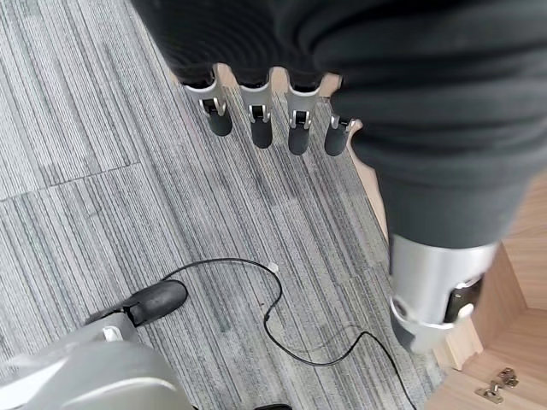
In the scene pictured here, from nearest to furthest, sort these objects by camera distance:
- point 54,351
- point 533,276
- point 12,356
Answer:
point 54,351
point 12,356
point 533,276

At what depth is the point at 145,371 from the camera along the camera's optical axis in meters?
0.189

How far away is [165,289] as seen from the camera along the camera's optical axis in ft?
1.729

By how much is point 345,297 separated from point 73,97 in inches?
29.63

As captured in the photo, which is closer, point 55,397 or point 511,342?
point 55,397

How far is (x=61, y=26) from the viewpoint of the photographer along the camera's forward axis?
551 millimetres

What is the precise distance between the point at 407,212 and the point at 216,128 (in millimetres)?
133

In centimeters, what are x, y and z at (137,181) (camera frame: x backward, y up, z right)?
(-56.2, 7.9, -29.5)

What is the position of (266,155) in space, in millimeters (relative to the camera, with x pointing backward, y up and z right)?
(-669, 159, -30)

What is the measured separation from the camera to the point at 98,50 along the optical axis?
0.570 meters

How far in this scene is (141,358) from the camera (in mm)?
204

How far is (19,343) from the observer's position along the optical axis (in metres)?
0.458

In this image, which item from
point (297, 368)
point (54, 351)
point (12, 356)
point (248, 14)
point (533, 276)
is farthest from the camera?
point (533, 276)

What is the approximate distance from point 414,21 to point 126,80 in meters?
0.695

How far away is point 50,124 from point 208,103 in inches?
22.50

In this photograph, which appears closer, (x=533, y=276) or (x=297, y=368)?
(x=297, y=368)

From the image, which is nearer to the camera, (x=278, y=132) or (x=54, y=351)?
(x=54, y=351)

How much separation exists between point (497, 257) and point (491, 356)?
0.940 ft

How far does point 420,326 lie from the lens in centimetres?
8.2

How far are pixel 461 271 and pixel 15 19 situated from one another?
0.843 m

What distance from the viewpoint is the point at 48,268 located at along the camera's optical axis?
490mm

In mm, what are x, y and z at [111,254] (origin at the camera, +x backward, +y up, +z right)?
(-529, -69, -328)

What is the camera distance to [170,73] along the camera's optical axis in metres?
0.616
